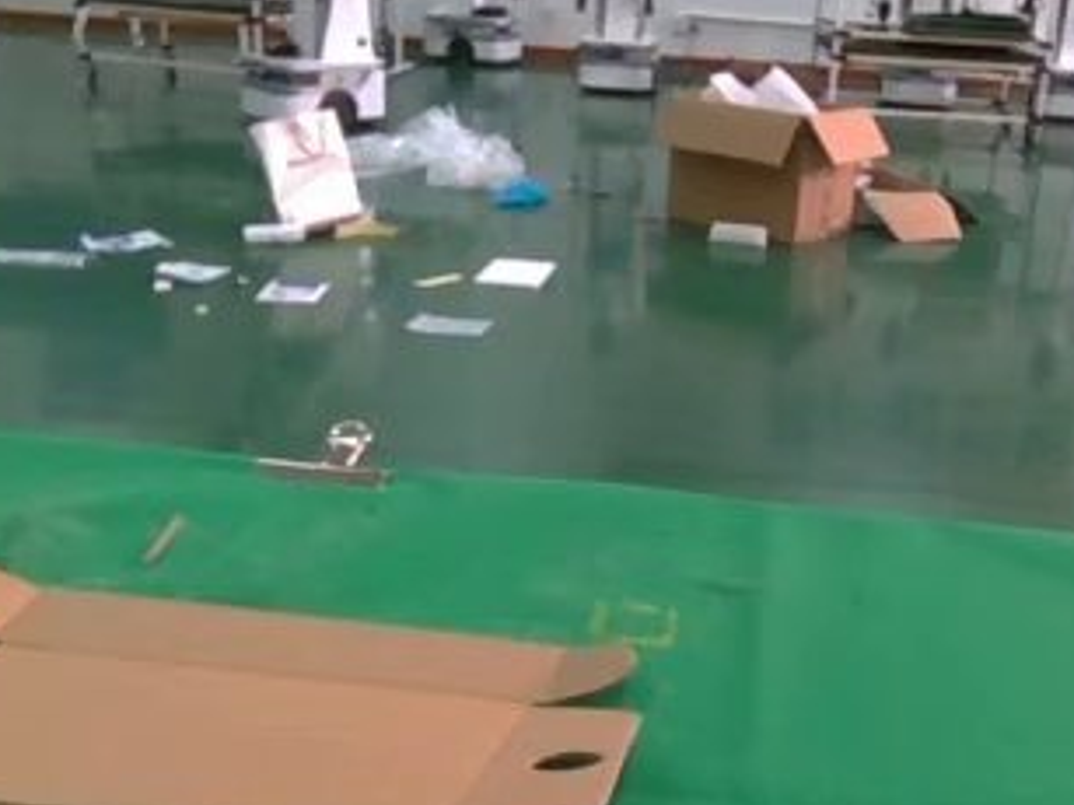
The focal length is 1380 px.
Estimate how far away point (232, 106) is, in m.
5.213
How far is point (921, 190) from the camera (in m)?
4.499
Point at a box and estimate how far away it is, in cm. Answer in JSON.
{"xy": [774, 169], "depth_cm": 405.4}
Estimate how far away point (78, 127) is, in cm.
477.9
